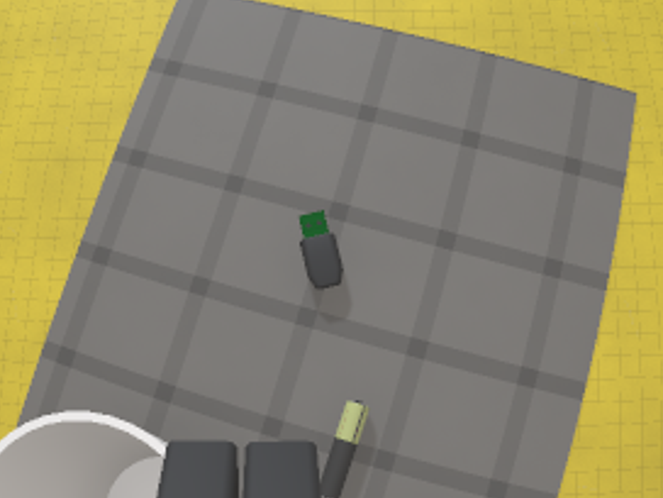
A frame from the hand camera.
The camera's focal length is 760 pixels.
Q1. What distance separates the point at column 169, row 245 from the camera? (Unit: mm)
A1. ~359 mm.

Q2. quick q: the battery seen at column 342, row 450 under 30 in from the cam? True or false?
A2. True.

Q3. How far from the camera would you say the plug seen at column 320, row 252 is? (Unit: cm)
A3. ~34.4 cm.

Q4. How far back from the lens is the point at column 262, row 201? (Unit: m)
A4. ~0.362 m.

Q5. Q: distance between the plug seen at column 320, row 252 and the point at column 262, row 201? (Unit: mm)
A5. ~42 mm.

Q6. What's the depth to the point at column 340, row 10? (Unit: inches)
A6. ~15.3 in.

